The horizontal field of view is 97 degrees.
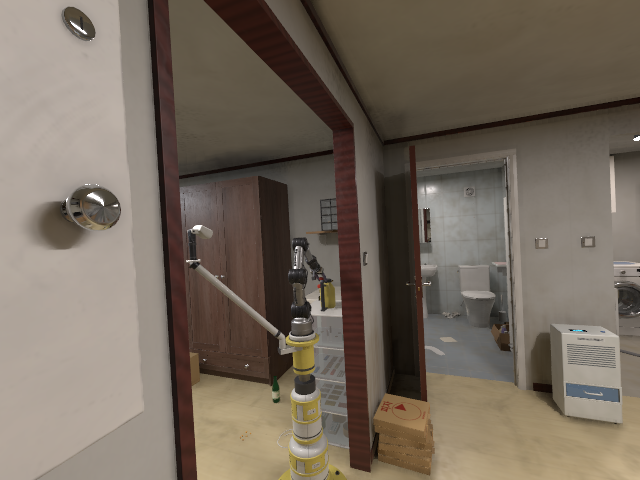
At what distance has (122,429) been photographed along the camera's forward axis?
1.256 ft

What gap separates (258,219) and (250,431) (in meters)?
1.698

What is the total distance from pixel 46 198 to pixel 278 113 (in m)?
2.032

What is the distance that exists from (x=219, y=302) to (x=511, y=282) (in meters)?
2.723

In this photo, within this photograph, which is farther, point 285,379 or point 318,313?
point 285,379

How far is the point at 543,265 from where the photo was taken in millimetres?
2329

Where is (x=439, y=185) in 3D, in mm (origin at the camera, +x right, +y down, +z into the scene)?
(1955, -891, 4605)

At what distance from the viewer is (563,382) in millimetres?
2022

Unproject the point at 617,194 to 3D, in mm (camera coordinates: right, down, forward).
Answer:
(4022, -615, 3806)

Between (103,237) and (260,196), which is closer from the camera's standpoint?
(103,237)

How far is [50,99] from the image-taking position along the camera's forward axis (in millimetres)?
204

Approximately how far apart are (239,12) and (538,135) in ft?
8.369

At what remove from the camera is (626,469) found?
1.584m

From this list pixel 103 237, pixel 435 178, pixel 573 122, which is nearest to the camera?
pixel 103 237

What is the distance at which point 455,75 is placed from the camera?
1.649 m

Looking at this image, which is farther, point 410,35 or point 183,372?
point 410,35

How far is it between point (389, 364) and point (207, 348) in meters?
1.833

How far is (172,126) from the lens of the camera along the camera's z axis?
1.529 ft

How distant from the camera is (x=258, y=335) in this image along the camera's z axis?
269.2 centimetres

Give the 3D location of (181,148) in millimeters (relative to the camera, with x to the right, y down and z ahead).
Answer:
(-1311, -866, 2664)

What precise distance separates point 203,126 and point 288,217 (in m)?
1.280

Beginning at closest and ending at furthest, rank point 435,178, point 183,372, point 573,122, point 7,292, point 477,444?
1. point 7,292
2. point 183,372
3. point 477,444
4. point 573,122
5. point 435,178

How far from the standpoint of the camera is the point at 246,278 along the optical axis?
2720 mm
